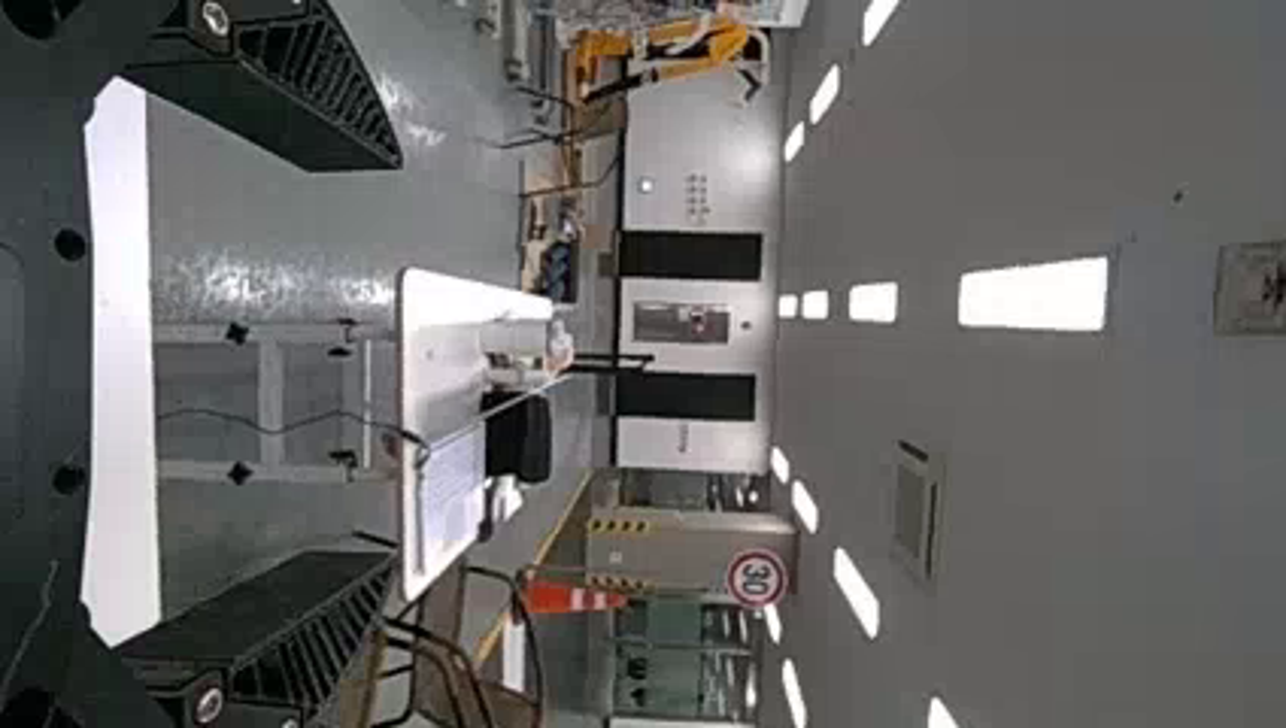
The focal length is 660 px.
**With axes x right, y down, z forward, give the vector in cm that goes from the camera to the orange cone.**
(-63.6, 173.3, 477.4)

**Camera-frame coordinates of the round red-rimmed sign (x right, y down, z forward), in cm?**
(84.4, 155.3, 490.8)

